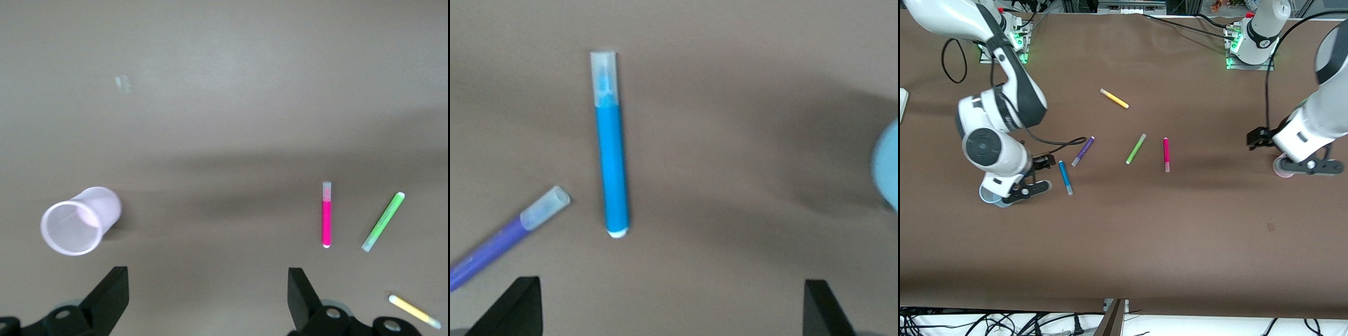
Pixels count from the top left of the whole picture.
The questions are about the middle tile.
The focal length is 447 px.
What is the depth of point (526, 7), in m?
0.282
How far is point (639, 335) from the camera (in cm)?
35.9
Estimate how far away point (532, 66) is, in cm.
29.4
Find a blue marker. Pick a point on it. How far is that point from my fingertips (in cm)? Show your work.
Where the fingertips would meet: at (677, 290), depth ~ 16.4 cm
Blue marker: at (609, 144), depth ~ 29.8 cm
Ahead = object depth - fingertip depth = 29.8 - 16.4 = 13.4 cm
Right of the fingertips ~ -5.4 cm
Down from the fingertips ~ -4.9 cm
Straight-line distance = sqrt(ahead**2 + right**2 + down**2) = sqrt(13.4**2 + (-5.4)**2 + (-4.9)**2) = 15.3 cm
